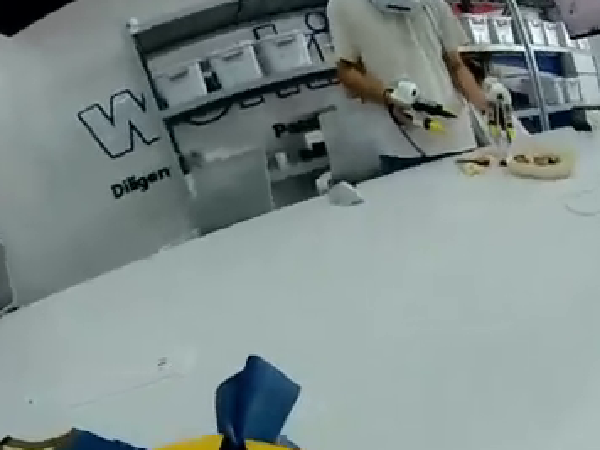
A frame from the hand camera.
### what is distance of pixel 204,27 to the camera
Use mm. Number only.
2139

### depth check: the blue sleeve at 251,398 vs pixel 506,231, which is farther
pixel 506,231

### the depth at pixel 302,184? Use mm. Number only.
2130

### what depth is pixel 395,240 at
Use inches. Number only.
23.3

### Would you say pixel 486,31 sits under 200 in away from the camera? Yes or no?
Yes

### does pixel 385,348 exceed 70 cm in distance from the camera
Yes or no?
No

